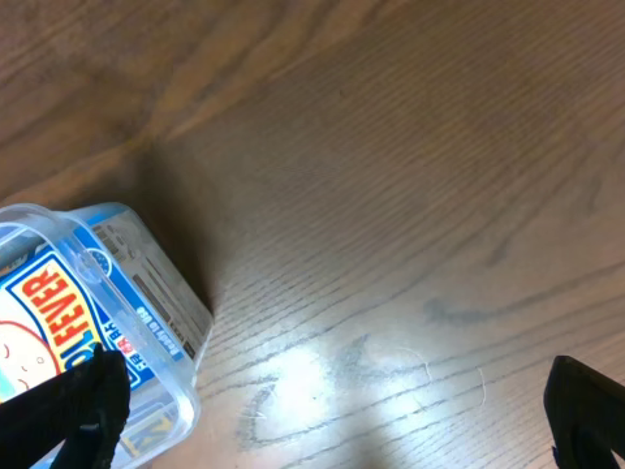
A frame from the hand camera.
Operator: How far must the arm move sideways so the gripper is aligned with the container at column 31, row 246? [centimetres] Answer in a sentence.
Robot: The left/right displacement of the container at column 31, row 246 relative to the tool tip is 17.2 cm to the left.
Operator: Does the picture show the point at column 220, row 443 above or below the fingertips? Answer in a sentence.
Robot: The point at column 220, row 443 appears below the fingertips in the picture.
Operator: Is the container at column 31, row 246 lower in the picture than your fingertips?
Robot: No.
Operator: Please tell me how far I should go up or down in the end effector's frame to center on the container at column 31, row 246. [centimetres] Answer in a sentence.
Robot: The up/down offset of the container at column 31, row 246 from the tool axis, in the gripper's own frame, is 3.4 cm down.
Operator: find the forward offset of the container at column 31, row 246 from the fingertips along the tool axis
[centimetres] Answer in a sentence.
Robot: The approach depth from the fingertips to the container at column 31, row 246 is about 13.8 cm.
